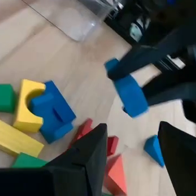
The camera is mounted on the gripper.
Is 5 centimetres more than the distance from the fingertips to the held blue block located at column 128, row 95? yes
